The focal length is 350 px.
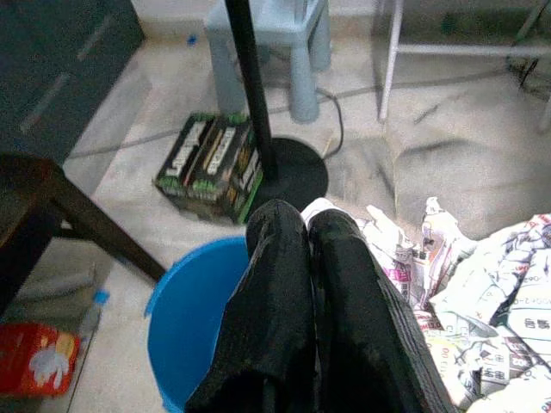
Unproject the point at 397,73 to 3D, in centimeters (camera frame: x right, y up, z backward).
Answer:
(37.2, 39.9, -105.9)

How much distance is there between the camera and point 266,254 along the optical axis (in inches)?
2.75

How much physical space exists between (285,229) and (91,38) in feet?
4.260

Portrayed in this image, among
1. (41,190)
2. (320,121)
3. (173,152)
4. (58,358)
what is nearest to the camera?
(41,190)

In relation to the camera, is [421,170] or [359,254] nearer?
[359,254]

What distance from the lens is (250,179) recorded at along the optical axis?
0.829 metres

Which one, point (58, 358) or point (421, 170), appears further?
point (421, 170)

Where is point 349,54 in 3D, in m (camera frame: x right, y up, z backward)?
(0.245, 0.490, -1.139)

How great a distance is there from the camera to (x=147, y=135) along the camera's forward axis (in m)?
1.064

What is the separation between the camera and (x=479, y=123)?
36.10 inches

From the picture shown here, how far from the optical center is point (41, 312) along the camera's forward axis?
82.3cm

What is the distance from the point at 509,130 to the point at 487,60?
0.902 ft

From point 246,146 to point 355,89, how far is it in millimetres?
455

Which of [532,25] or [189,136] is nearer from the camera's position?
[189,136]

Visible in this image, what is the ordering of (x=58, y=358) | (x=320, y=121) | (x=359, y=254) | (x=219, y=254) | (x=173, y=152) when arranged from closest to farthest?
1. (x=359, y=254)
2. (x=219, y=254)
3. (x=58, y=358)
4. (x=173, y=152)
5. (x=320, y=121)

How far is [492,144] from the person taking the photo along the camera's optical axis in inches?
34.59

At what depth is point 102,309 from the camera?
80.8 centimetres

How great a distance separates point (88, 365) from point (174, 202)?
0.391 metres

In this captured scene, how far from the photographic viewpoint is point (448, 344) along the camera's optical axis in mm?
161

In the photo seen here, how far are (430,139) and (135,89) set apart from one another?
0.951 metres

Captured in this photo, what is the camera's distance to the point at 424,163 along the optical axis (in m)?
0.879

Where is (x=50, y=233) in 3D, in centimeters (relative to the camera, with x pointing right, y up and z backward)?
(-30.0, -3.8, -46.7)

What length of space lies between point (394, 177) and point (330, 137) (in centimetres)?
21.0
